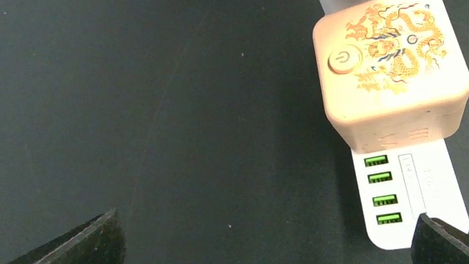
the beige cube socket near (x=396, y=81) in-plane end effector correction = right 5.0cm, up 3.1cm
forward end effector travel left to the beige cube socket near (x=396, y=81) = 5.2cm
